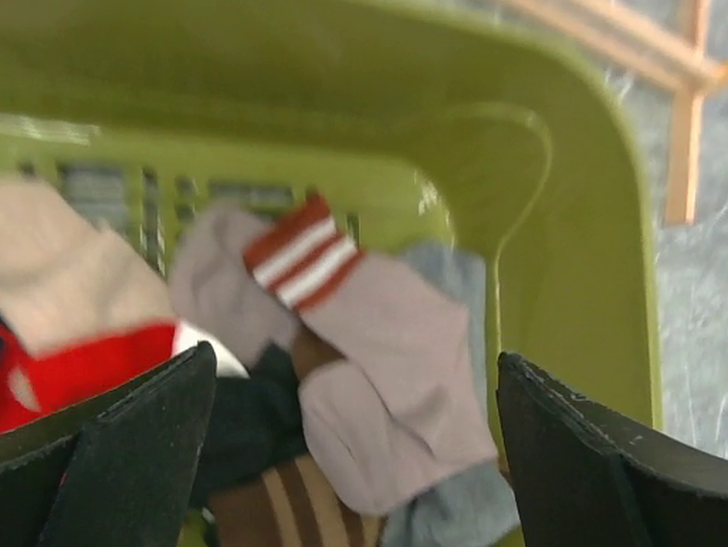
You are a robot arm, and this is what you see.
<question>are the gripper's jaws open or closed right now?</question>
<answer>they're open</answer>
<question>is the camera less than 400 millimeters away from the spot at (54, 363)
Yes or no?</question>
<answer>Yes.</answer>
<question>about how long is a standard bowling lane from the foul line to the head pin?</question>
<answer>it's about 60 feet, or roughly 18.3 meters.</answer>
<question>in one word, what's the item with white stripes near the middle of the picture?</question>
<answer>sock</answer>
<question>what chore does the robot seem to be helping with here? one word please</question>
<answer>laundry</answer>
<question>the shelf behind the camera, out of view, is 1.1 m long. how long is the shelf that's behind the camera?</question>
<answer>the shelf behind the camera is 1.1 m long.</answer>
